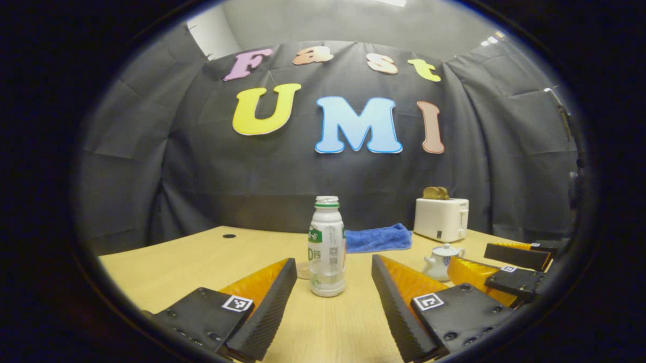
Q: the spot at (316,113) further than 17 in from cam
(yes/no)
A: yes
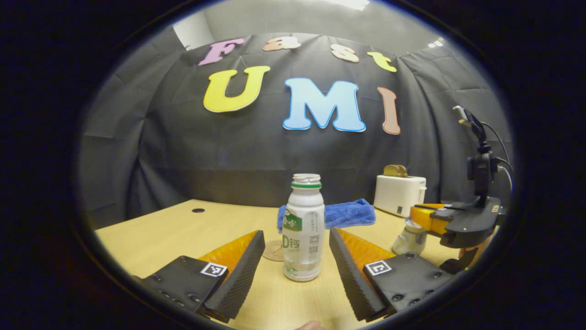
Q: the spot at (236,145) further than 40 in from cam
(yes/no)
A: no
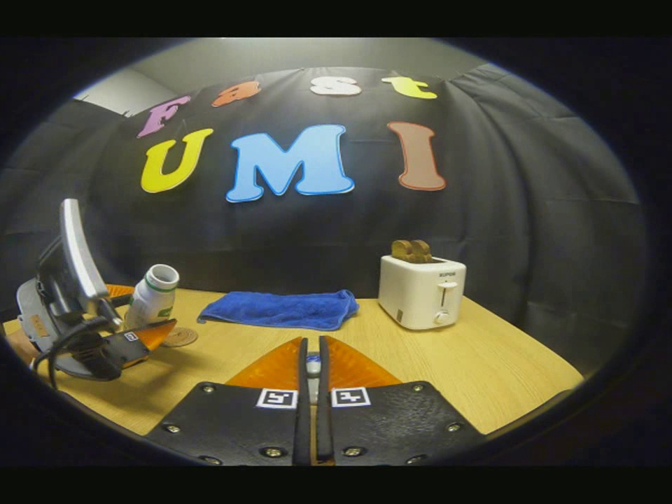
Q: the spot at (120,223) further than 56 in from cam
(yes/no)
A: no
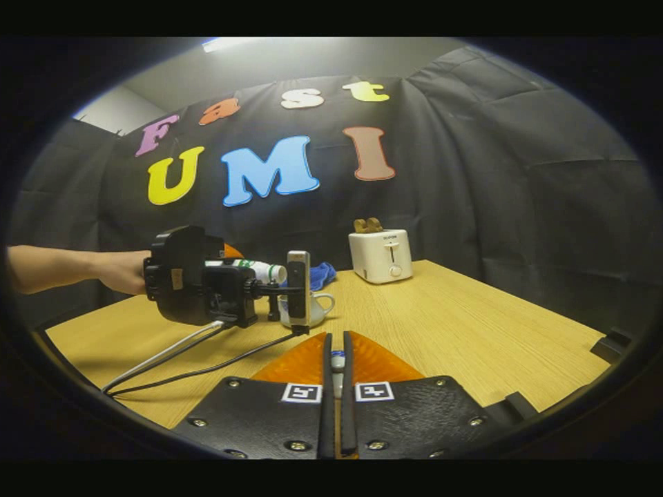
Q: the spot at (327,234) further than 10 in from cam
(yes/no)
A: yes
